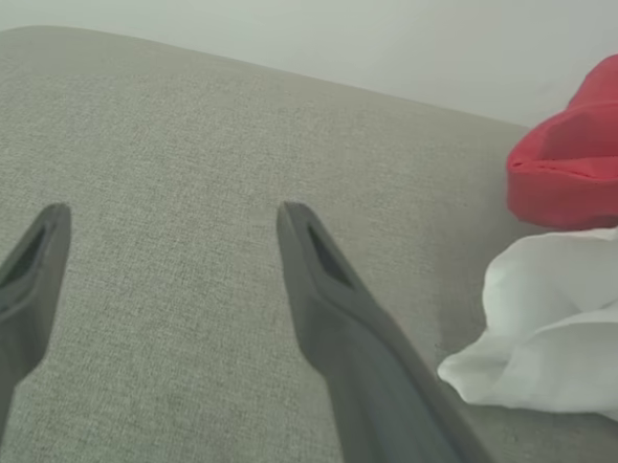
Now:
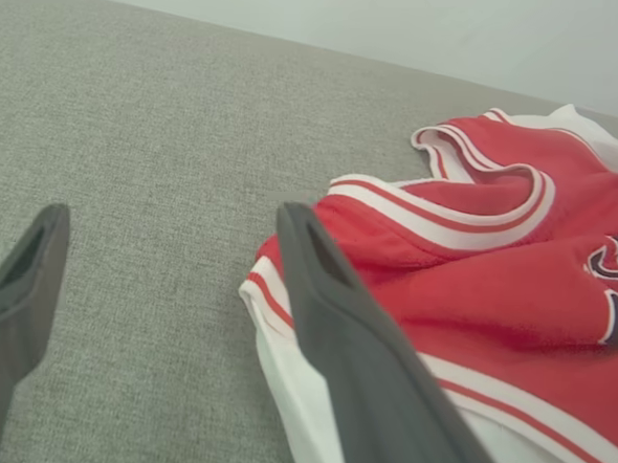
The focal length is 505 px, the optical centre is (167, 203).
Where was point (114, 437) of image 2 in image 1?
[225, 445]
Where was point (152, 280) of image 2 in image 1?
[253, 310]
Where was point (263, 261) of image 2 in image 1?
hidden
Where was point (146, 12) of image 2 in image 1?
[231, 62]
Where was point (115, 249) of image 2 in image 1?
[219, 281]
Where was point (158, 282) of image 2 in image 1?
[258, 312]
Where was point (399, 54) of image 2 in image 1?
[474, 102]
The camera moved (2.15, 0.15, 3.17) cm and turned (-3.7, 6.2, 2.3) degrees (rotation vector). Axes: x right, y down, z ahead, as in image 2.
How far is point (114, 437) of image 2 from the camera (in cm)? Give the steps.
In image 1: (225, 445)
Lens distortion: small
Without the rotation = (225, 445) rotated by (3.7, -6.2, -2.3) degrees = (178, 403)
Shift in x = 178 − 114 = 64 px
Pixels from centre = 178 − 167 = 11 px
Depth = (focal length × move right − pixels from centre × move ahead) / shift = (505 × 2.15 − 11 × 3.17) / 64 = (1085.75 − 34.87) / 64 = 1050.88 / 64 = 16.4 cm
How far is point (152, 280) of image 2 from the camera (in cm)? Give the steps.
In image 1: (253, 310)
Lens distortion: small
Without the rotation = (253, 310) rotated by (3.7, -6.2, -2.3) degrees = (200, 273)
Shift in x = 200 − 152 = 48 px
Pixels from centre = 200 − 167 = 33 px
Depth = (focal length × move right − pixels from centre × move ahead) / shift = (505 × 2.15 − 33 × 3.17) / 48 = (1085.75 − 104.61) / 48 = 981.14 / 48 = 20.4 cm
